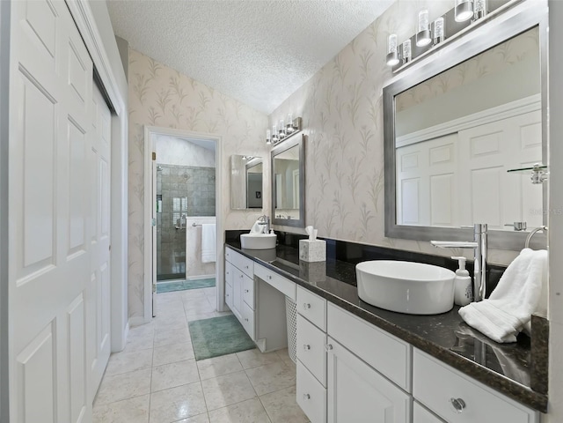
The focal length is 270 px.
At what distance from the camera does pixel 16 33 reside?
643mm

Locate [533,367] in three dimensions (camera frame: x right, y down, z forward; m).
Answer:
(0.49, 0.31, 0.53)

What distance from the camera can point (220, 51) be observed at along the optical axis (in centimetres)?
233

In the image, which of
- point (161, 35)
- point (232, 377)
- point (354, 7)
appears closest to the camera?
point (354, 7)

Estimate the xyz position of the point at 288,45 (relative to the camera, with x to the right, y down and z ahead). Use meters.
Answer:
(0.05, -1.25, 2.06)

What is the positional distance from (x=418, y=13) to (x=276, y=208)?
2061 mm

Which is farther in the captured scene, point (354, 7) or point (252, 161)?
point (252, 161)

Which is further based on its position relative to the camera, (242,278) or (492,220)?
(242,278)

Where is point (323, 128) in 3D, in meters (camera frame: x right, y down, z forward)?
(0.34, -0.67, 2.21)

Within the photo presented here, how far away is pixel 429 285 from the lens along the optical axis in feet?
2.91

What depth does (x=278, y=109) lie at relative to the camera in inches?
119

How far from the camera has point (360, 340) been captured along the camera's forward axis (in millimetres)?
993

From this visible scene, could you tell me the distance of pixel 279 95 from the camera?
2814mm

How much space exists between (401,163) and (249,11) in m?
1.42

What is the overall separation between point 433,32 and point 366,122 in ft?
1.82

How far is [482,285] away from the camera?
970 mm

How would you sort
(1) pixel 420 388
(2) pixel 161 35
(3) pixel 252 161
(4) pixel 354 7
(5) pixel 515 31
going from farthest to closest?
(3) pixel 252 161, (2) pixel 161 35, (4) pixel 354 7, (5) pixel 515 31, (1) pixel 420 388

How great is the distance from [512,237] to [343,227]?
1018 millimetres

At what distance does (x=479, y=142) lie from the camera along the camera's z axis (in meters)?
1.13

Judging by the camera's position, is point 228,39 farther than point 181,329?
No

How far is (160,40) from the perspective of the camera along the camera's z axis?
93.5 inches

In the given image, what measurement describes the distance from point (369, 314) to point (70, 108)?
4.38 ft

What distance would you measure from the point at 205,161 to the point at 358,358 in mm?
4435
